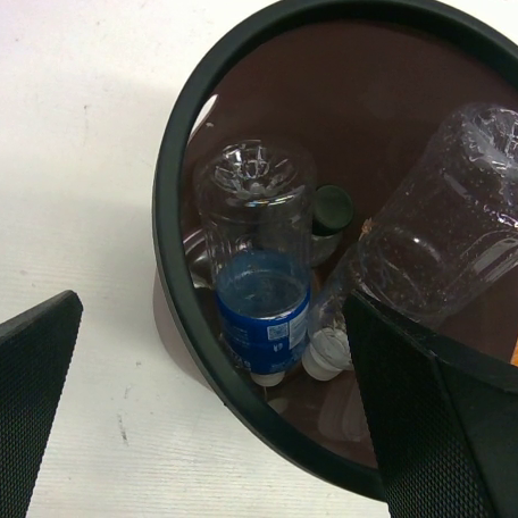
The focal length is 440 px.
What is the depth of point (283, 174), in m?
0.238
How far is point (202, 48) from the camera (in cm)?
44.7
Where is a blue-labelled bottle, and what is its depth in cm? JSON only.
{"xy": [255, 188], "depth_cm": 23.8}
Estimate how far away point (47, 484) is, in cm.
32.4
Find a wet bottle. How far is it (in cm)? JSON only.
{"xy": [498, 182], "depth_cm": 17.1}
